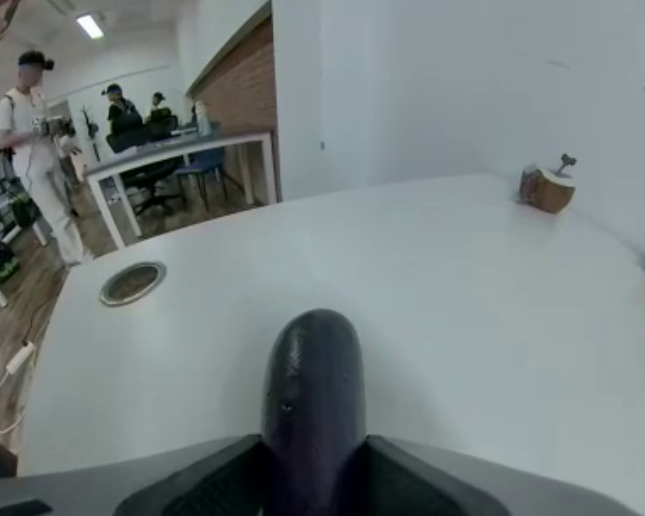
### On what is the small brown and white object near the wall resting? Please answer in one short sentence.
It is resting on the white table.

### how far the eggplant near (314, 374) from pixel (202, 187)
Use mm. Number only.
3324

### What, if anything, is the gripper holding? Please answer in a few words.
A dark purple eggplant

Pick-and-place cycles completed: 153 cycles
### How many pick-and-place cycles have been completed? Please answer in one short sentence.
A total of 153 cycles have been completed.

### If I drew a straight line from pixel (391, 153) to pixel (313, 126), how long would it be? Use mm. Number only.
300

### What's the depth of the eggplant near (314, 374) in this frame? Use mm. Number only.
94

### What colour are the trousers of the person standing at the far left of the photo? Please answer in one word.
White

